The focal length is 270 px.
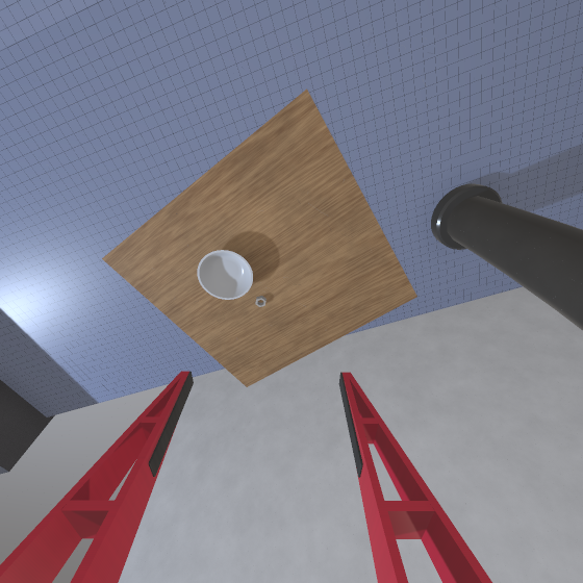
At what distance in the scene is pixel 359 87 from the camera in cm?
32.3

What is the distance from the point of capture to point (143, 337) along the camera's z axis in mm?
493

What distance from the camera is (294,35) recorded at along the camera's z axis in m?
0.298

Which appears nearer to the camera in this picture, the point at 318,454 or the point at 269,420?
the point at 318,454

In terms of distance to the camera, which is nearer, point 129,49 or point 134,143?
point 129,49

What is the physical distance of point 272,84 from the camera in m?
0.319

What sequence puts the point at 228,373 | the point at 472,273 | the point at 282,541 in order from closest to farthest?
the point at 472,273
the point at 282,541
the point at 228,373

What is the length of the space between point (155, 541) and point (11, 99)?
83.5 centimetres

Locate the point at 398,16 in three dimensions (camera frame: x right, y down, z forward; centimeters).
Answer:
(11.4, -29.3, 29.3)

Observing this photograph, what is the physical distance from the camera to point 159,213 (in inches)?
15.22

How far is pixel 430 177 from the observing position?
0.374 metres

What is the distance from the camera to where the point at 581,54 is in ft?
1.029

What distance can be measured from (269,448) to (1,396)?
0.570m

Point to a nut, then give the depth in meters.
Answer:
(260, 298), 0.449 meters

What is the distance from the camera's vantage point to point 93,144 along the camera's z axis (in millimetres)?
343

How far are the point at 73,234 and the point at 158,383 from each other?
1.020 feet

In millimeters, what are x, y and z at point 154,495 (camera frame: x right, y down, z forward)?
(-352, 523, 707)

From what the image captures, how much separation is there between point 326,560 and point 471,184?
2.190 ft

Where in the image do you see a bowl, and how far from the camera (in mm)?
[225,275], 432 mm
